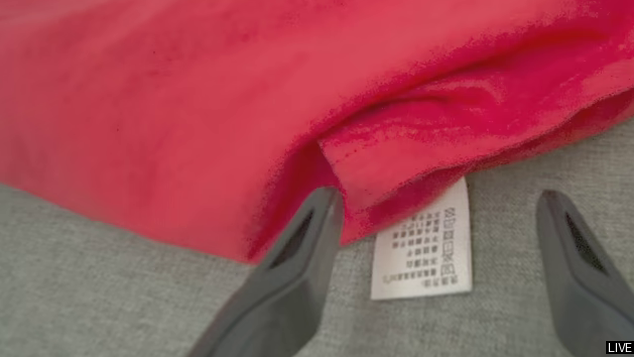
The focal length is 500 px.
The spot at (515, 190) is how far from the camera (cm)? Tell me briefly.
Maybe 13.4 cm.
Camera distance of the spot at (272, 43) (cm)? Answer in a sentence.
Its depth is about 14.1 cm.
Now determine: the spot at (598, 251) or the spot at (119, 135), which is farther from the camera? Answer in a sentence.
The spot at (119, 135) is farther.
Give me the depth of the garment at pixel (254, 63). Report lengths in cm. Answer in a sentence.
The camera is 13.7 cm from the garment at pixel (254, 63).
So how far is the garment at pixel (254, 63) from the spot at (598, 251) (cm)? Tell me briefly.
Somewhere around 9.6 cm.
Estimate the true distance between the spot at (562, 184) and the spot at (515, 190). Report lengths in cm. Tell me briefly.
About 1.3 cm.
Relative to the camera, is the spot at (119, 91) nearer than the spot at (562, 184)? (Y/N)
N
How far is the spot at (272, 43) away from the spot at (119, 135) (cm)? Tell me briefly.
Around 4.9 cm.
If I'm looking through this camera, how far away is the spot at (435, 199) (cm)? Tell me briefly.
About 13.8 cm from the camera.
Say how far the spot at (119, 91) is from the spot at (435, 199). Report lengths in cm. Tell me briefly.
Close to 9.3 cm.
